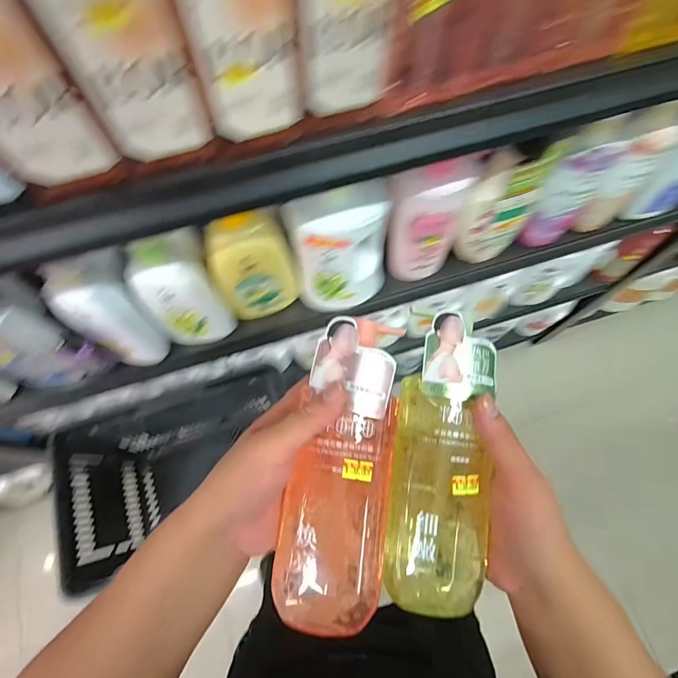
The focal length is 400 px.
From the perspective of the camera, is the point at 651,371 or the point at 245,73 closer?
the point at 245,73

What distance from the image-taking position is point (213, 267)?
1.677 feet

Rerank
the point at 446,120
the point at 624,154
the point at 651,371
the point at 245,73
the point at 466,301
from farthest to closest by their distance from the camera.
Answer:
the point at 651,371, the point at 466,301, the point at 624,154, the point at 446,120, the point at 245,73

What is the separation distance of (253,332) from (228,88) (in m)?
0.437

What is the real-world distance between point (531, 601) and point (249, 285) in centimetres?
45.4

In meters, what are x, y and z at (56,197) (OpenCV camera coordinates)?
(-0.212, -0.106, 0.300)

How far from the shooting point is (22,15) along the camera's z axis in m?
0.200

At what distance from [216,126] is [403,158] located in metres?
0.172

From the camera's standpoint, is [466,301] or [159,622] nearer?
[159,622]

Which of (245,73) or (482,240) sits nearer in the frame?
(245,73)

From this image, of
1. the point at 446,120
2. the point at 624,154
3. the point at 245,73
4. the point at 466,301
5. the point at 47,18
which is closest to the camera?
the point at 47,18

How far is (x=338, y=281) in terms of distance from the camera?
1.867 ft

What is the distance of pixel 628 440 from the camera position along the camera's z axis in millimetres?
1923

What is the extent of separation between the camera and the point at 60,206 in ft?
1.005

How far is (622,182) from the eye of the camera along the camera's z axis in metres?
0.612

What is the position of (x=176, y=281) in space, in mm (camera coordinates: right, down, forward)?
(-200, -71, 490)

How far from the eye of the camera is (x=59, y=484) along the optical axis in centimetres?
79.3

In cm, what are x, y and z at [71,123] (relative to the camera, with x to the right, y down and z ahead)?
(-17.3, -13.9, 25.8)

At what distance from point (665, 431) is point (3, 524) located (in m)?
2.724

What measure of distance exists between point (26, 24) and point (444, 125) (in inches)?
11.96

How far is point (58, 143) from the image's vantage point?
0.872 feet

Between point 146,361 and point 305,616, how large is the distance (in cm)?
44.9

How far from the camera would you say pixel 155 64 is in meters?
0.239
